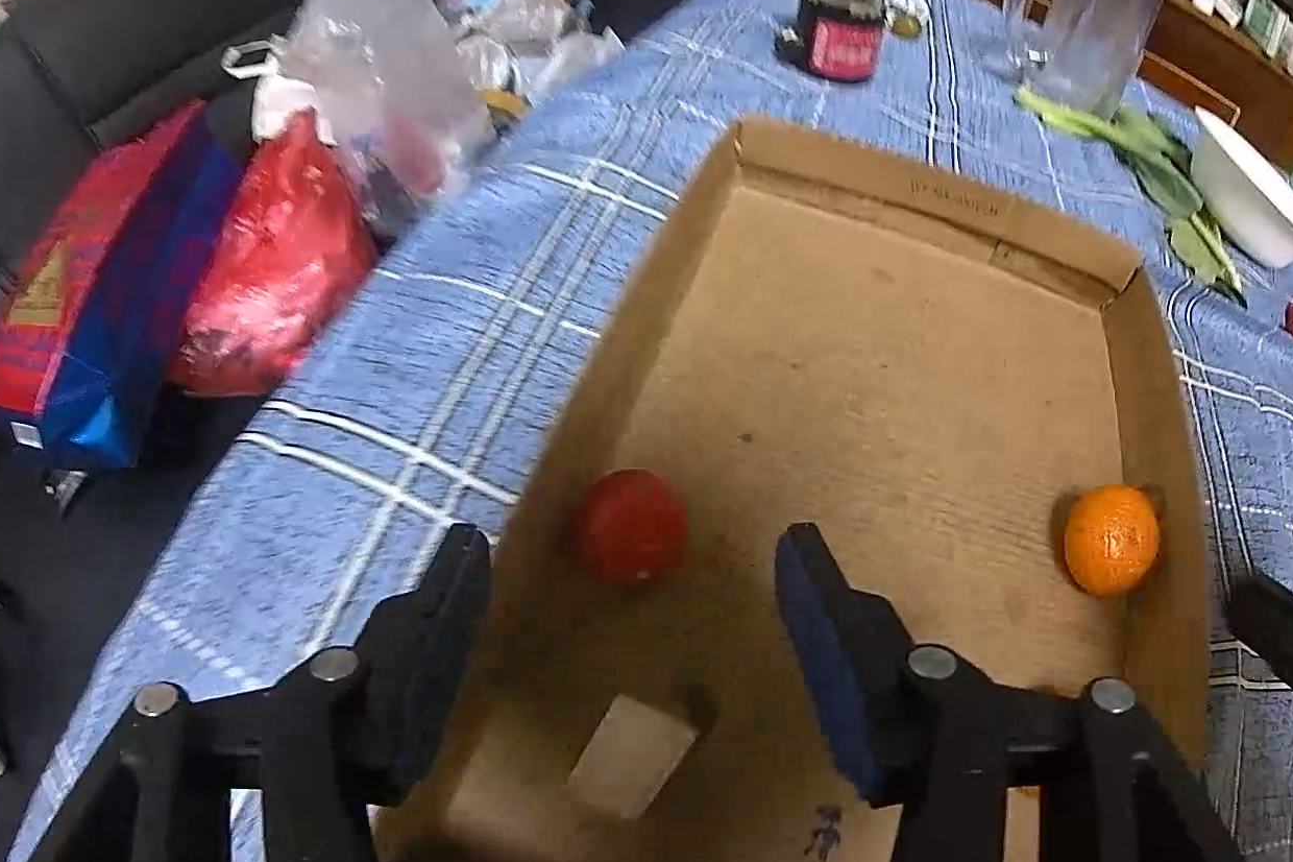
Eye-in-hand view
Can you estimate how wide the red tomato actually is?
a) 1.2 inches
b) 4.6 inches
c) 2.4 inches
a)
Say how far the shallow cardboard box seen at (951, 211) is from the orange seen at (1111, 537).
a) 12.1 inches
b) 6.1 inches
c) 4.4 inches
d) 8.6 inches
b)
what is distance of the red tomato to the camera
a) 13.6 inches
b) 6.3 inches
b)
